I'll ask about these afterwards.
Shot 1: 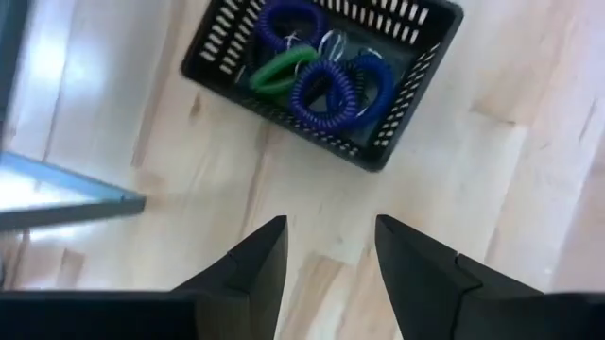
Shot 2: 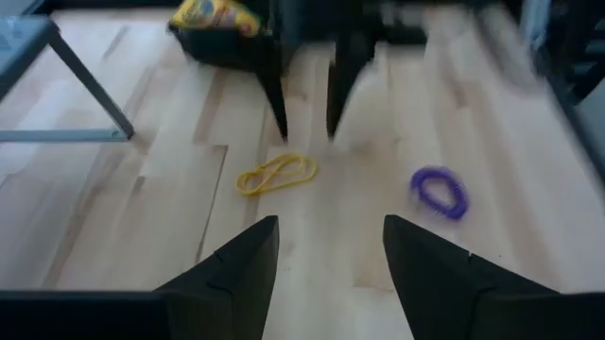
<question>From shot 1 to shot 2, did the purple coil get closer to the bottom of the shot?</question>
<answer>yes</answer>
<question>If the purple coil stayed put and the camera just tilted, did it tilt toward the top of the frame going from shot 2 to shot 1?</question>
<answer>no</answer>
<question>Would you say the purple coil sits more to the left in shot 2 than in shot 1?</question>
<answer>no</answer>
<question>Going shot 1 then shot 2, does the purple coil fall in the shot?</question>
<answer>yes</answer>
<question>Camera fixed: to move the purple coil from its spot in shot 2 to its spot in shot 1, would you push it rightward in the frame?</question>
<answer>no</answer>
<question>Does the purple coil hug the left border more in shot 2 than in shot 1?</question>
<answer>no</answer>
